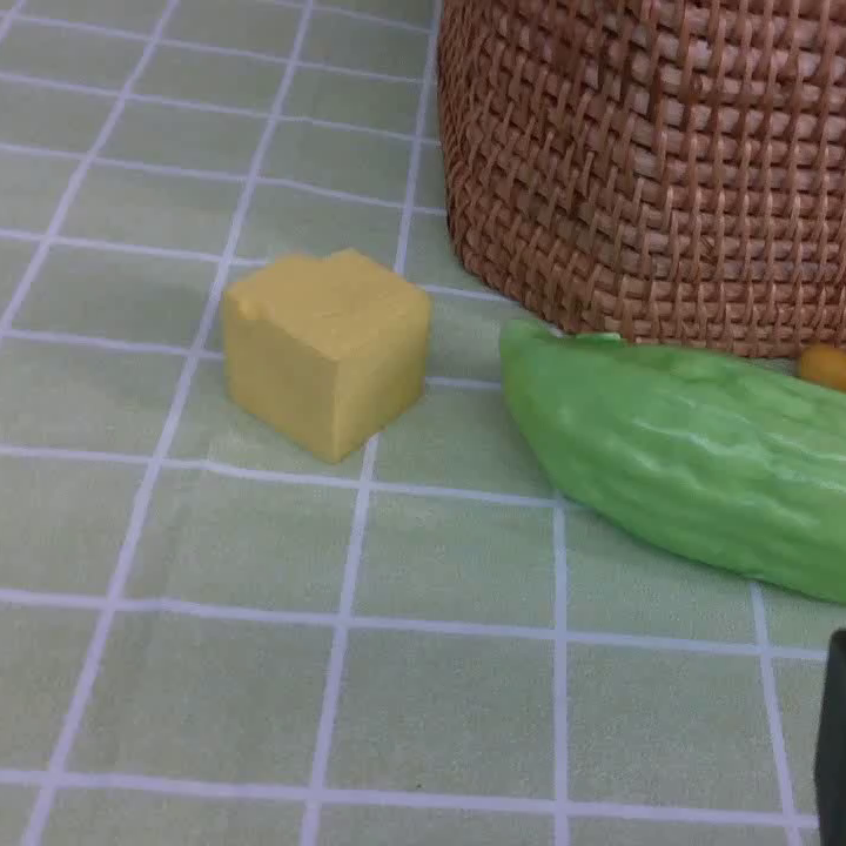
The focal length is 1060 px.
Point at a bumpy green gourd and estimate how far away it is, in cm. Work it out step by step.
Pixel: (807, 489)
Edge pixels: (717, 566), (777, 373)
Size in pixels = sqrt((777 - 717)^2 + (566 - 373)^2) = 202 px
Physical size: about 4.8 cm
Distance from the camera = focal length * physical size / size in pixels = 1060 * 4.8 / 202 = 25.2 cm
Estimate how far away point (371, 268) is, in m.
0.258
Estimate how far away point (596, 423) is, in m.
0.241
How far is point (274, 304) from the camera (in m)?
0.242
